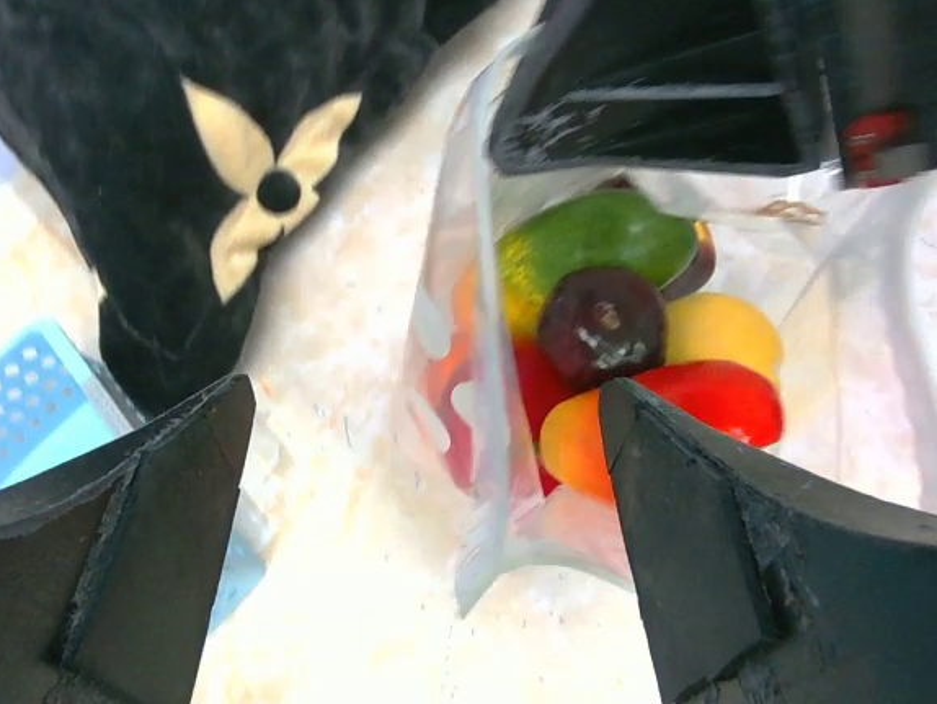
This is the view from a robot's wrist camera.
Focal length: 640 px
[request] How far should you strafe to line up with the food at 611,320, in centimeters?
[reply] Maybe 6.6 centimeters to the right.
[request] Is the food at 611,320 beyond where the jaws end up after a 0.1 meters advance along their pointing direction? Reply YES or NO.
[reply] NO
